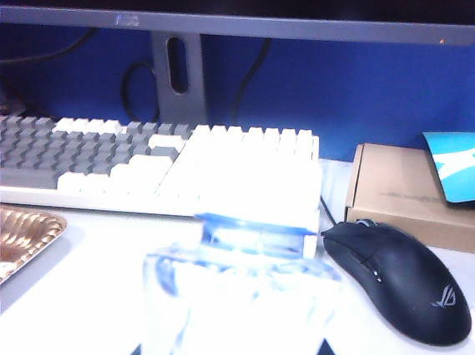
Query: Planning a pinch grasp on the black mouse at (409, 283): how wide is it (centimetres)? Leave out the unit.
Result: 5.6
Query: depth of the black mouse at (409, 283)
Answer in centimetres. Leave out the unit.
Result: 25.4
